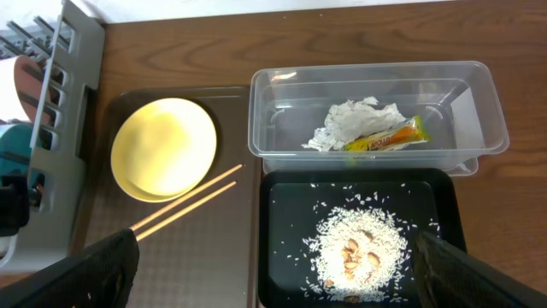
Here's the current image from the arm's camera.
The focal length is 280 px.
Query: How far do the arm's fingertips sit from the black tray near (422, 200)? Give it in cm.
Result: Roughly 38.8 cm.
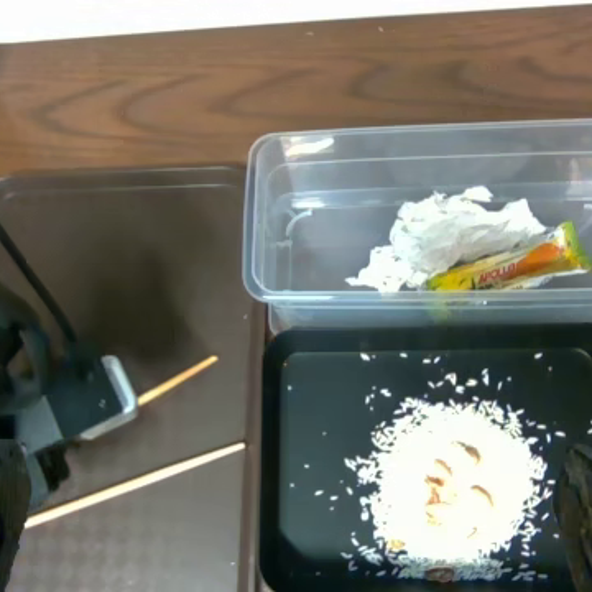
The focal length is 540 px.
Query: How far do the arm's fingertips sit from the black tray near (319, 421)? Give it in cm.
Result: Roughly 33.5 cm.
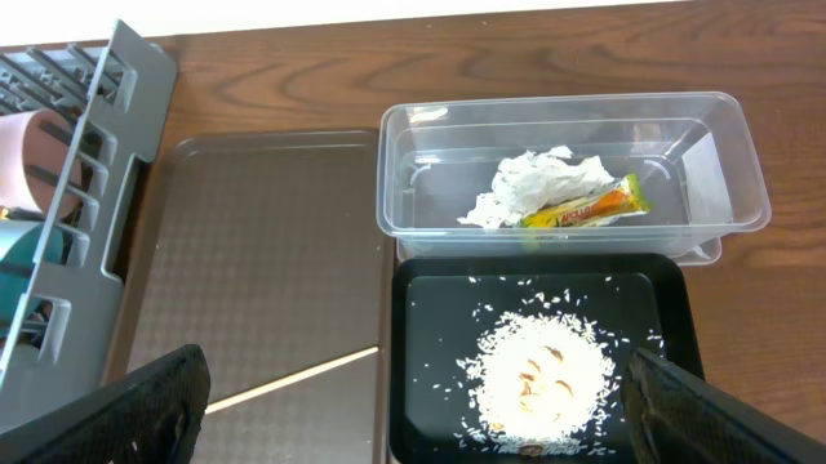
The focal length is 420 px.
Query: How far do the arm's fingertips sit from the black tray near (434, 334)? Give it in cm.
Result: Roughly 33.5 cm.
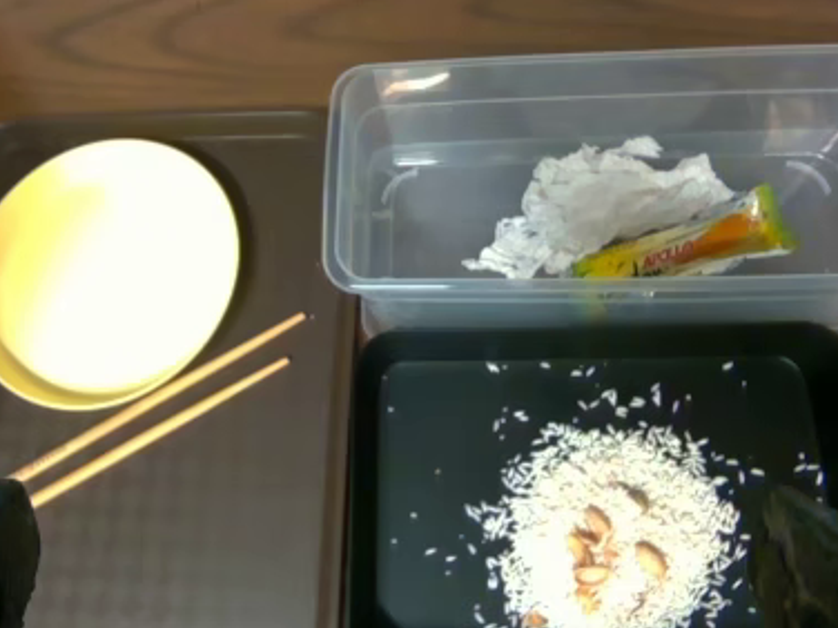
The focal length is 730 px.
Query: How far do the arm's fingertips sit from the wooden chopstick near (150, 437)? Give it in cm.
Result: Roughly 38.1 cm.
